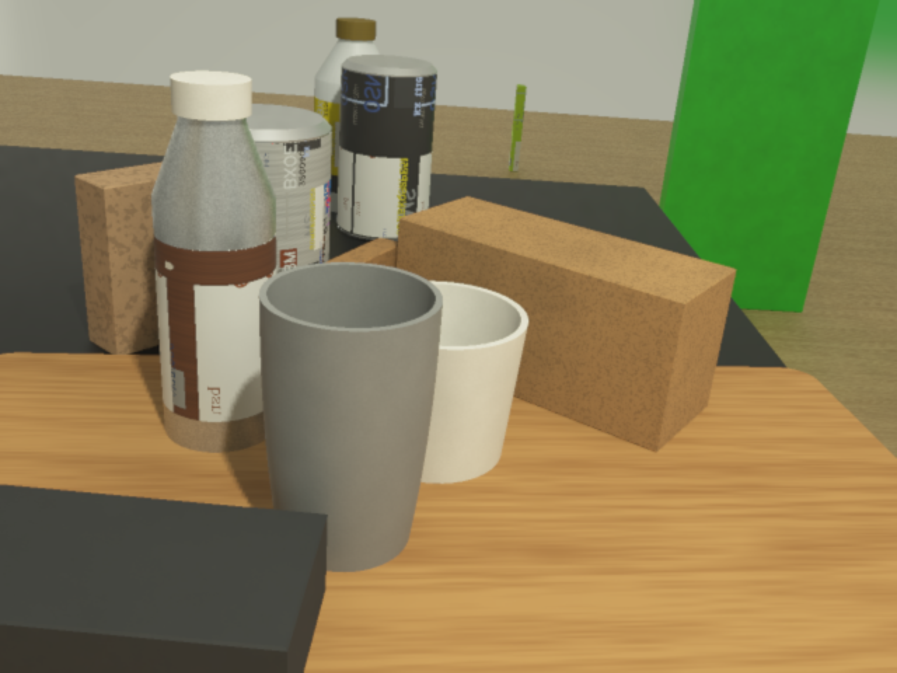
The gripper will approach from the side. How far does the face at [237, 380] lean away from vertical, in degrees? 0 degrees
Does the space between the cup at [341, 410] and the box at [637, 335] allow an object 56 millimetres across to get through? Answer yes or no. Yes
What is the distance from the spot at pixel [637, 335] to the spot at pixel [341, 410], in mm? 164 millimetres
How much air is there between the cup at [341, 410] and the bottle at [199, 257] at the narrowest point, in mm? 41 millimetres
